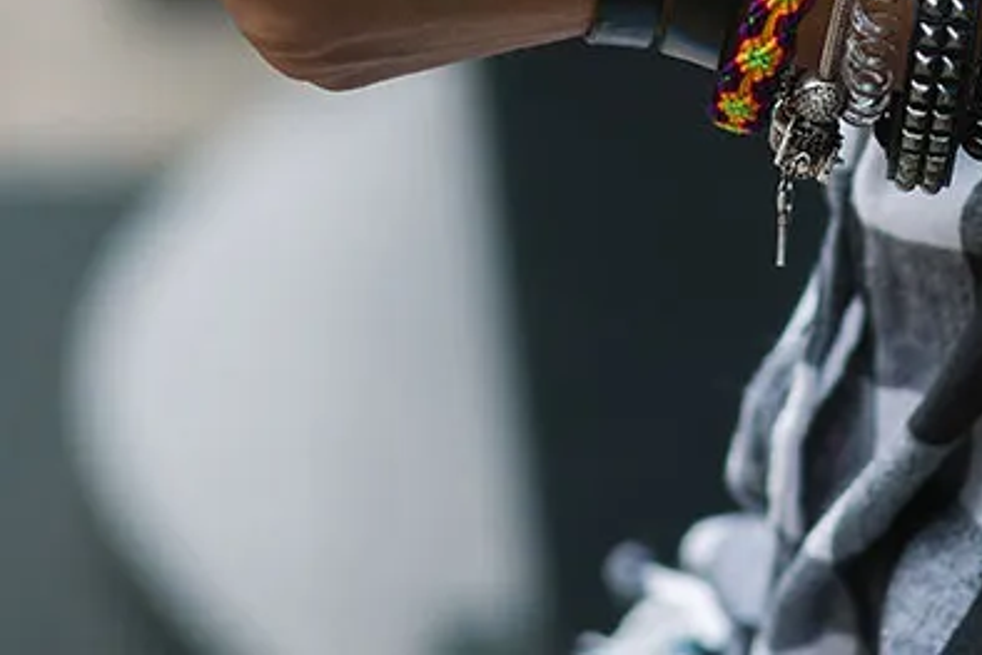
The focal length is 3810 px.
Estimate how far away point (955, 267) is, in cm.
74.6
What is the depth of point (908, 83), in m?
0.668
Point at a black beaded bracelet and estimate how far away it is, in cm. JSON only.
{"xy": [973, 11], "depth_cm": 66.1}
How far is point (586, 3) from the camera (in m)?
0.669
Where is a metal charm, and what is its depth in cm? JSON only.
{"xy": [803, 143], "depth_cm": 68.4}
